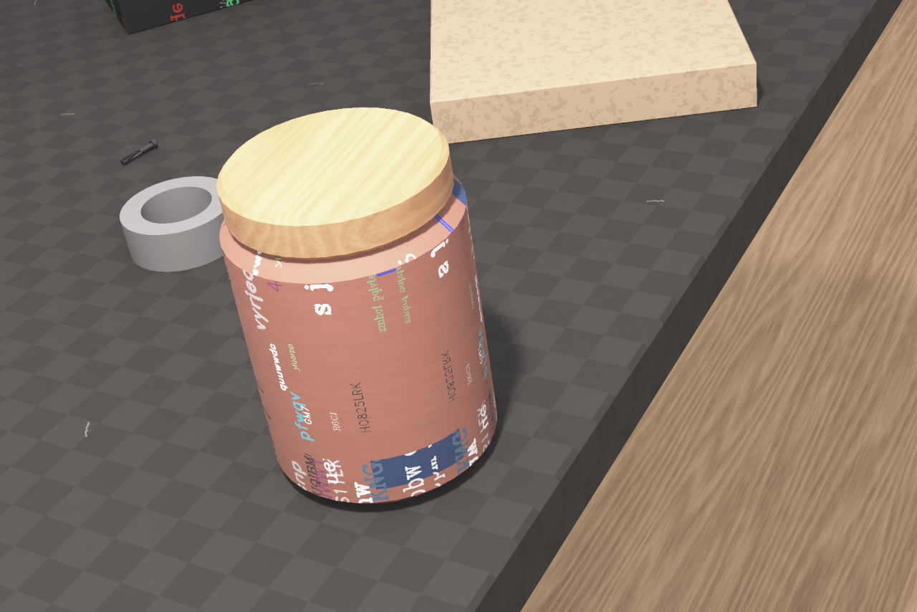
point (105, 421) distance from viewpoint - 52.3 centimetres
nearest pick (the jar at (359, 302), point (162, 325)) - the jar at (359, 302)
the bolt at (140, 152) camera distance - 70.2 centimetres
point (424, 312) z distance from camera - 42.4 centimetres
